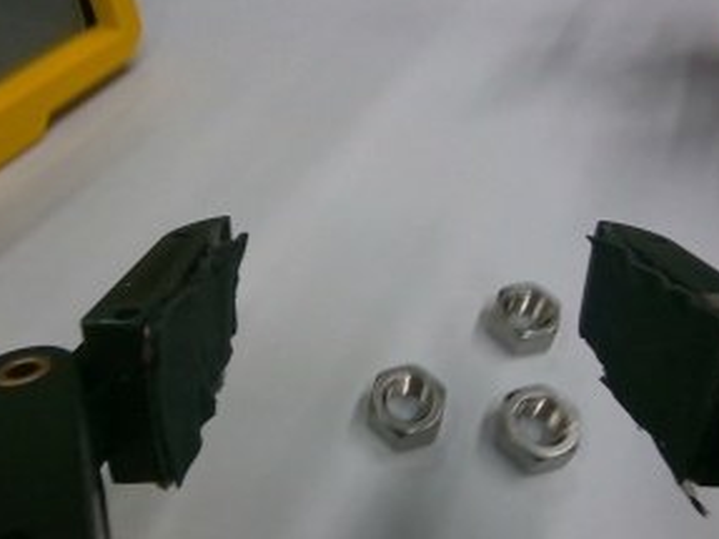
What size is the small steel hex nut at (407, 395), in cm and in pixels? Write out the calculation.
Physical size ≈ 2.3 cm
Endpoints: (407, 367), (407, 447)
Size in pixels = 447 - 367 = 80 px
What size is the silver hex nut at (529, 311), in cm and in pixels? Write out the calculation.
Physical size ≈ 2.4 cm
Endpoints: (504, 348), (544, 291)
Size in pixels = √((544 - 504)² + (348 - 291)²) = 70 px
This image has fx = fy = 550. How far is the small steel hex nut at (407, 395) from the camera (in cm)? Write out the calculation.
Distance = focal length · physical size / size in pixels = 550 · 2.3 / 80 = 15.8 cm
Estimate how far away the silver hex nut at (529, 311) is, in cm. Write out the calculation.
Distance = focal length · physical size / size in pixels = 550 · 2.4 / 70 = 18.9 cm
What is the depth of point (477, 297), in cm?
19.6
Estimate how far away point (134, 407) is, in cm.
7.0
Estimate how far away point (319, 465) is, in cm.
15.5
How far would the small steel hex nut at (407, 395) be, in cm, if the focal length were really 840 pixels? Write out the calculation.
Distance = focal length · physical size / size in pixels = 840 · 2.3 / 80 = 24.1 cm
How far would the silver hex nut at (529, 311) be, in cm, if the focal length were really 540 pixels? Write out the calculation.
Distance = focal length · physical size / size in pixels = 540 · 2.4 / 70 = 18.5 cm
